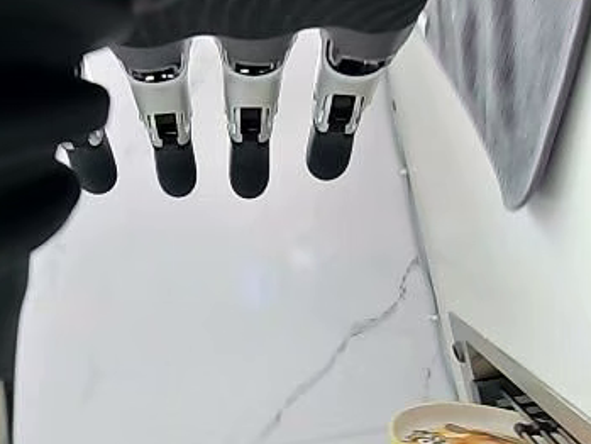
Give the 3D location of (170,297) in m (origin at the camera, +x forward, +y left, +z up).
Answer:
(0.816, 0.197, -0.120)

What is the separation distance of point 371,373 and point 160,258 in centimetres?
36.7

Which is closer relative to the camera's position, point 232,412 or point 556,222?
point 556,222

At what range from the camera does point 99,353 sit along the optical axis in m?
0.822

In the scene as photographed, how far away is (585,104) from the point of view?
0.269 m

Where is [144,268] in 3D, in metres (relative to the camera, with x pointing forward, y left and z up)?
(0.818, 0.238, -0.074)

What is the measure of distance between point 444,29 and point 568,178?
21.6 centimetres

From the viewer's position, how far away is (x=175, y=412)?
2.677 feet

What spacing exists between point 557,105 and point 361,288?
54.2 centimetres

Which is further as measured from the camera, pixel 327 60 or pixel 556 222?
pixel 556 222

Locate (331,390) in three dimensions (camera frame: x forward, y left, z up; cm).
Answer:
(80.3, -5.4, -25.6)

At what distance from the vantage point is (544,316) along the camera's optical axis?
367mm

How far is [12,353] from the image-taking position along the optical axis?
0.074 meters

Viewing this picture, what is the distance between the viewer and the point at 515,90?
33.3cm

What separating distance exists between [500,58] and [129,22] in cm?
31.9

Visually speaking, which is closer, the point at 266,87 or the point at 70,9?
the point at 70,9

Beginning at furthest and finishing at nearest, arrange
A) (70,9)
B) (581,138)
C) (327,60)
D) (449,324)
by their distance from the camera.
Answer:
(449,324), (581,138), (327,60), (70,9)

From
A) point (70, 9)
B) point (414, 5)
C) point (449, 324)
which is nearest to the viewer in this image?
point (70, 9)

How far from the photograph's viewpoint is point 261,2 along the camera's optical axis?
92 mm

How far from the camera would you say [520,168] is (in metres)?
0.343

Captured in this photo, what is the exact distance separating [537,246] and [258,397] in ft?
1.836

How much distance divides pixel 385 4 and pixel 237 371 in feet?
2.523

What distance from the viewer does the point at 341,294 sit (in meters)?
0.803
